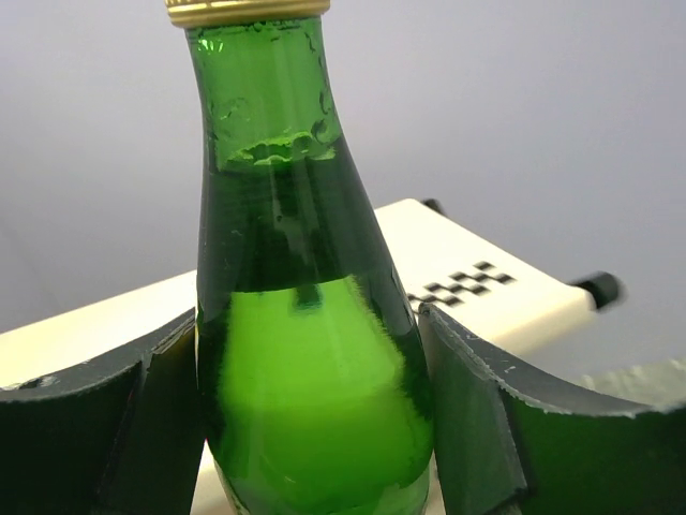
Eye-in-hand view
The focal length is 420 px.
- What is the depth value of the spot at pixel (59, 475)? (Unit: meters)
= 0.063
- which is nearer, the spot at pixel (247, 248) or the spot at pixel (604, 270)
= spot at pixel (247, 248)
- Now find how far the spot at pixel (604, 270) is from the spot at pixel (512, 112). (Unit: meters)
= 0.313
